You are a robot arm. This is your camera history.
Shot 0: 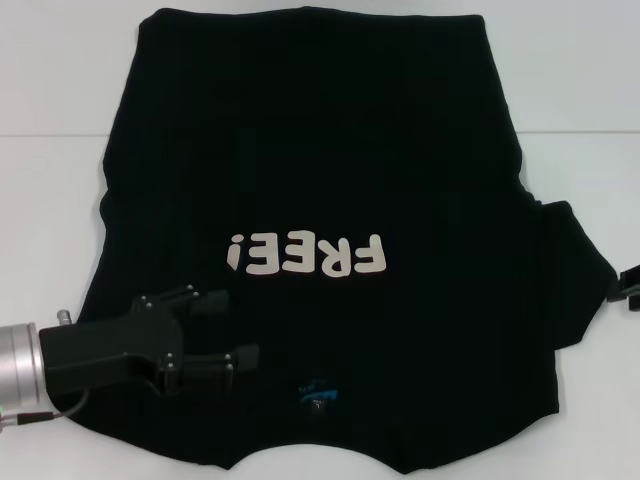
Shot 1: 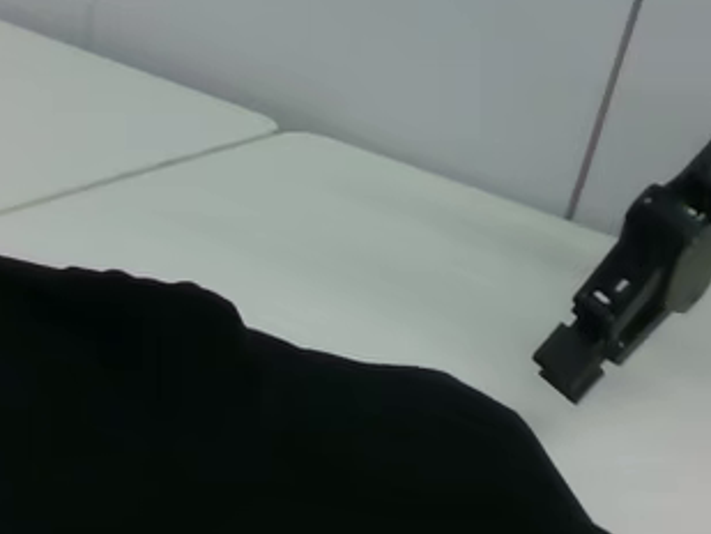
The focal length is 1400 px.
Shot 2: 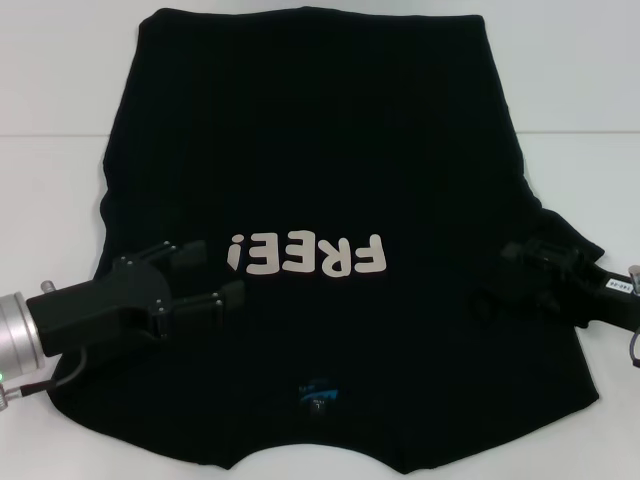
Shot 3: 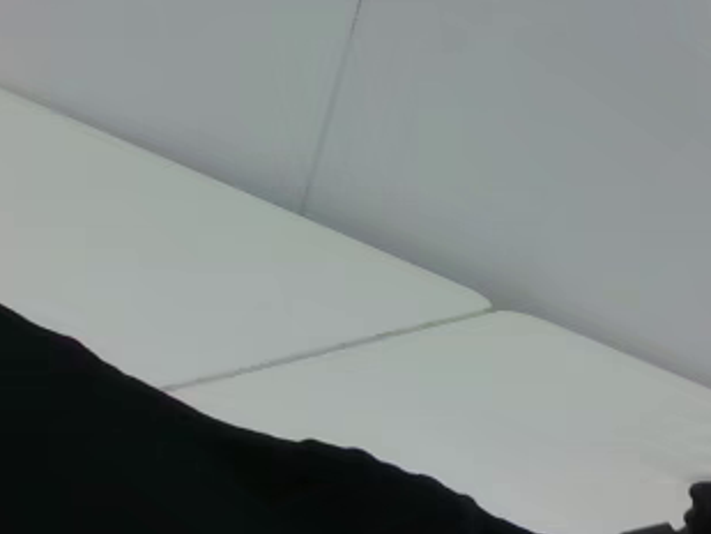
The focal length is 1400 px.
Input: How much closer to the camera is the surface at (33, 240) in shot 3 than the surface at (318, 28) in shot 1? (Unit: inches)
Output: 6
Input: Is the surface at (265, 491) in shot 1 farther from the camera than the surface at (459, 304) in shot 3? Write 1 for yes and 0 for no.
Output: 0
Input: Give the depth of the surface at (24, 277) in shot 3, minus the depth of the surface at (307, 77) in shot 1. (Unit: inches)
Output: -8
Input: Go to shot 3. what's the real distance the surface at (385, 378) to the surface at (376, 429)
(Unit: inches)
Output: 3
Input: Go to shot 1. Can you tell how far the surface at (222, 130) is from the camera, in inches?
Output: 35
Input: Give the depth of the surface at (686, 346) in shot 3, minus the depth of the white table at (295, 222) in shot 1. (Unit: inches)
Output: 7
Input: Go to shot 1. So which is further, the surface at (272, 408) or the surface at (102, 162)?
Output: surface at (102, 162)
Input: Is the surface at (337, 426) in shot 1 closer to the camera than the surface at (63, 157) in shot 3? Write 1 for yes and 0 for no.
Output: 1
